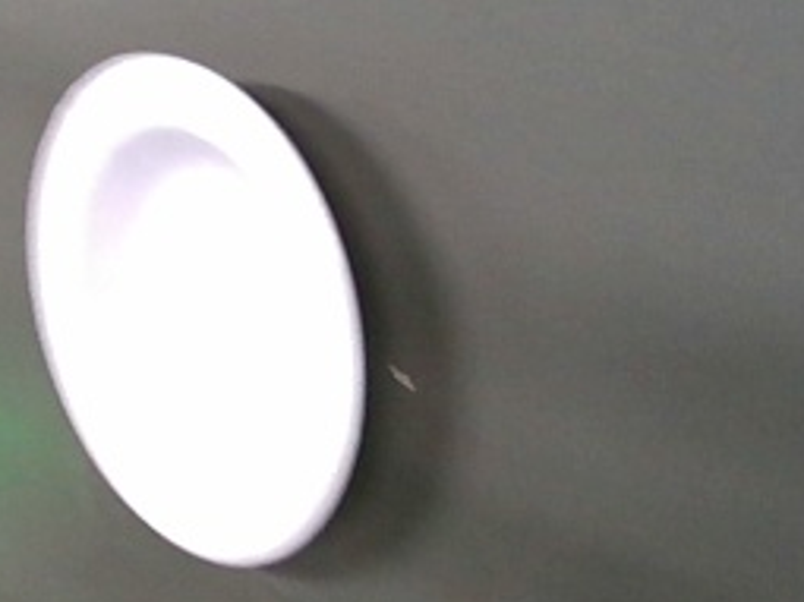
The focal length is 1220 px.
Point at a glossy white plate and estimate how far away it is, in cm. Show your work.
Pixel: (193, 285)
Opposite edges: (114, 61), (279, 558)
Span in pixels = sqrt((279 - 114)^2 + (558 - 61)^2) = 524 px
Real span ≈ 21.7 cm
Distance from the camera = focal length * real span / span in pixels = 1220 * 21.7 / 524 = 50.5 cm
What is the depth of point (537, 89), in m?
0.396
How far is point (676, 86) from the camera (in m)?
0.359
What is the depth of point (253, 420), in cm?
52.0
